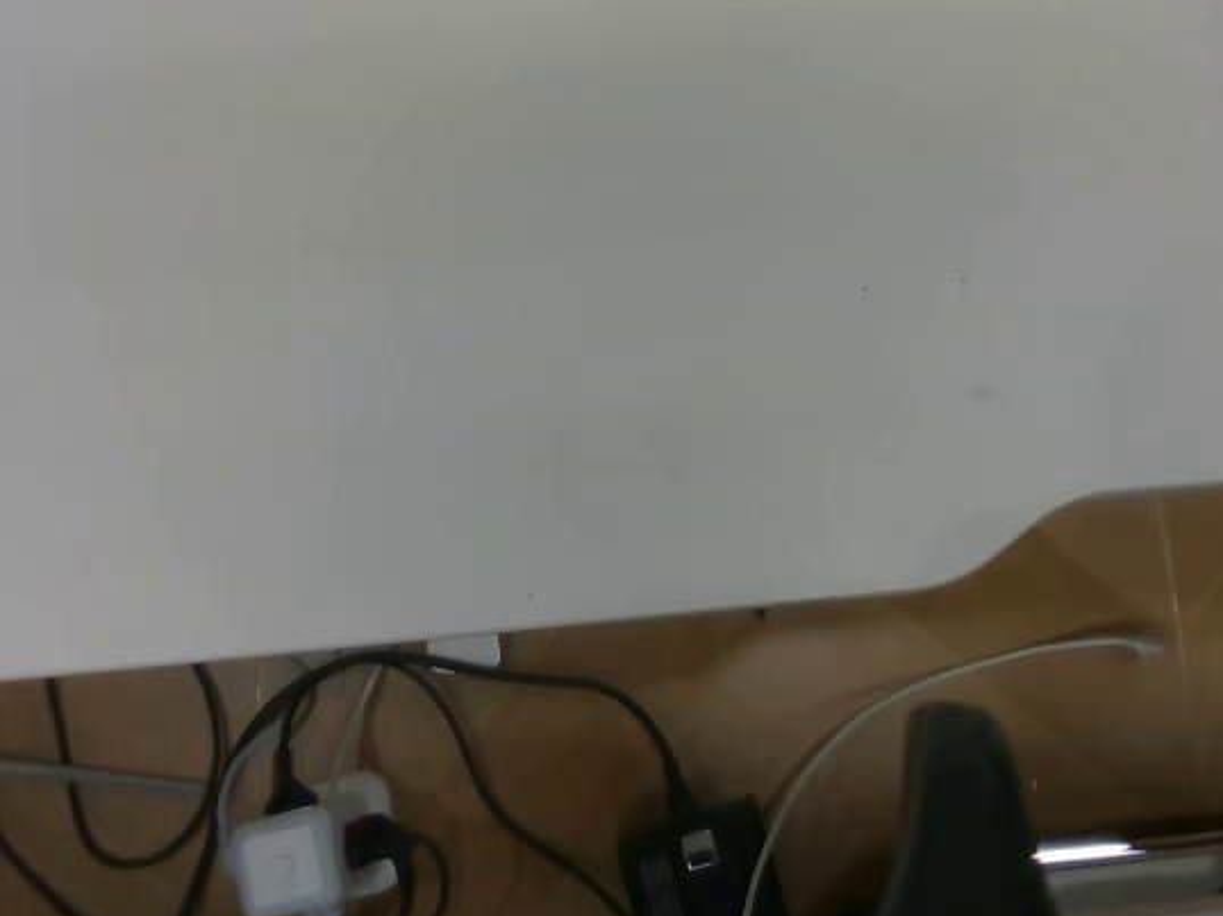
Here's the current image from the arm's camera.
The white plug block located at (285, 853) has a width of 0.09 m.
